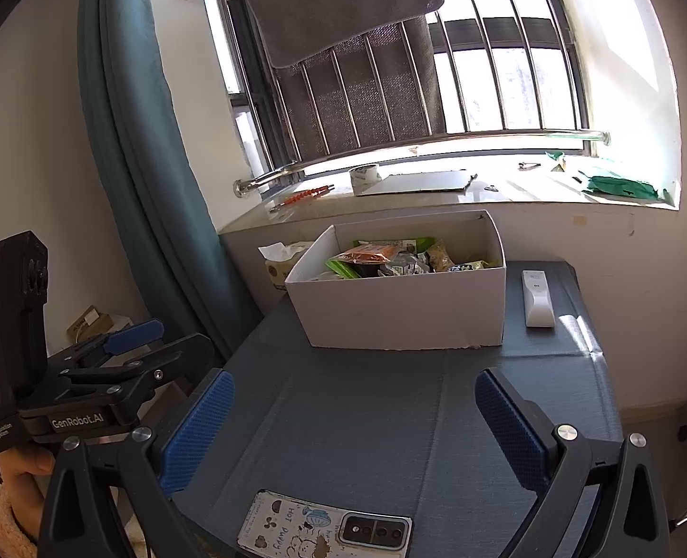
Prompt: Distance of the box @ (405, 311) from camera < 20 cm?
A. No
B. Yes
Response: A

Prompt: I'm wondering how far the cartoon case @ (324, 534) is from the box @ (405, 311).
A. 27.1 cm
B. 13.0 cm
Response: A

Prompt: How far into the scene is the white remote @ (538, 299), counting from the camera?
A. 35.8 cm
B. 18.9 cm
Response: A

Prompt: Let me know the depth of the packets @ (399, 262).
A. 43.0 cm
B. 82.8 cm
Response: A

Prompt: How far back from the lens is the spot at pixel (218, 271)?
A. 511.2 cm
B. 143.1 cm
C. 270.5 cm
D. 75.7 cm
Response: D

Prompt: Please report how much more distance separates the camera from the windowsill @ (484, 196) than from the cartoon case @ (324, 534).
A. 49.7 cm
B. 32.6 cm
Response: B

